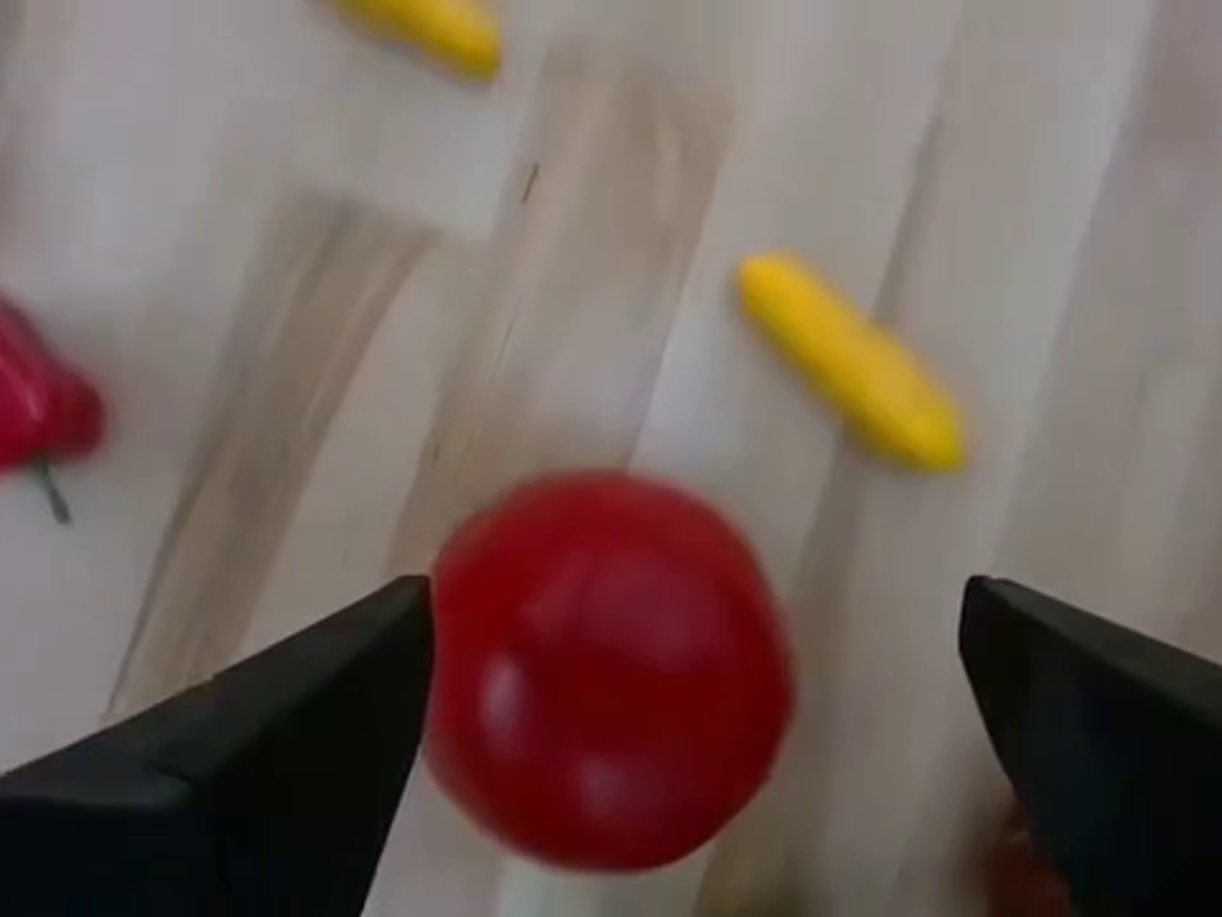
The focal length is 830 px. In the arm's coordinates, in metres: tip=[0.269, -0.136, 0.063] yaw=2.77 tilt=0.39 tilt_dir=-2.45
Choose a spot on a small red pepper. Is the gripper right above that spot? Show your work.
Small red pepper: pixel (1, 406)
Where the gripper would land: (667, 585)
Error right in the picture ≈ -0.109 m
Error up in the picture ≈ 0.029 m
Picture right, in the arm's axes = (cos(yaw), sin(yaw)) = (cos(2.77), sin(2.77)) = (-0.932, 0.363)
Picture up, in the arm's axes = (-sin(yaw), cos(yaw)) = (-0.363, -0.932)
Move = error right · picture right + error up · picture up = -0.109 · (-0.932, 0.363) + 0.029 · (-0.363, -0.932) = (0.091, -0.067) m
Goal = tip + move = (0.269, -0.136) + (0.091, -0.067) = (0.360, -0.203) m
Length of the move = √(0.091² + (-0.067)²) = 0.113 m
Lined up (within 0.02 m)? 0.113 ≥ 0.02, so no
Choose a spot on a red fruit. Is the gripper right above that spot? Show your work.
Red fruit: pixel (612, 661)
Where the gripper would land: (667, 585)
Error right in the picture ≈ -0.010 m
Error up in the picture ≈ -0.011 m
Picture right, in the arm's axes = (cos(yaw), sin(yaw)) = (cos(2.77), sin(2.77)) = (-0.932, 0.363)
Picture up, in the arm's axes = (-sin(yaw), cos(yaw)) = (-0.363, -0.932)
Move = error right · picture right + error up · picture up = -0.010 · (-0.932, 0.363) + (-0.011) · (-0.363, -0.932) = (0.013, 0.007) m
Goal = tip + move = (0.269, -0.136) + (0.013, 0.007) = (0.282, -0.129) m
Length of the move = √(0.013² + 0.007²) = 0.015 m
Lined up (within 0.02 m)? 0.015 < 0.02, so yes
